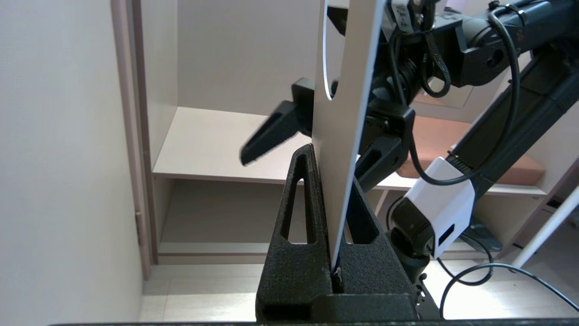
Which of the two, the spot at (174, 184) or the spot at (234, 35), is further from the camera? The spot at (174, 184)
between the spot at (139, 93) and the shelf niche at (216, 141) which is further from camera
If it isn't there, say "null". The shelf niche at (216, 141)
From the viewpoint of this shot, is the spot at (550, 277) under 90 inches away? Write 1 for yes and 0 for no. 1
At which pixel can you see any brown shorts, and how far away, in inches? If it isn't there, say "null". null
